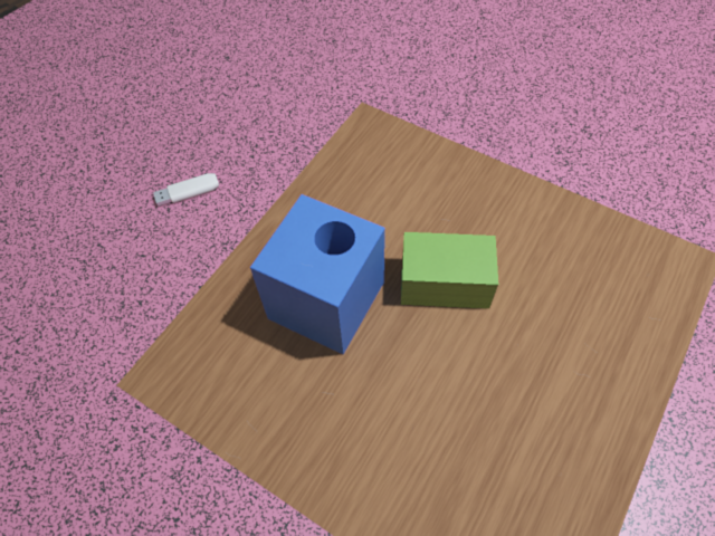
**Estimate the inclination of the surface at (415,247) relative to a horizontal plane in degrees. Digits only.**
0

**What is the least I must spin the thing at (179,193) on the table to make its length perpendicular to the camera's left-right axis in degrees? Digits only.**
71

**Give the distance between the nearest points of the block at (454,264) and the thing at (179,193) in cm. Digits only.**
16.5

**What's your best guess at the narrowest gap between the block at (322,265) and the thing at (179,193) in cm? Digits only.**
10.2

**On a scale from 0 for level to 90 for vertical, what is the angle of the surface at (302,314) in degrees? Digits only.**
90

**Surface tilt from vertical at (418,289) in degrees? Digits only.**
0

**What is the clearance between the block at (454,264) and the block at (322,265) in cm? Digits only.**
1.3

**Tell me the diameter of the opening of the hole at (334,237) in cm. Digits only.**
2.6

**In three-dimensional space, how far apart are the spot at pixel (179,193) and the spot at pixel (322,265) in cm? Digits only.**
17.8

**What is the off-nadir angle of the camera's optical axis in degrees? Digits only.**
31

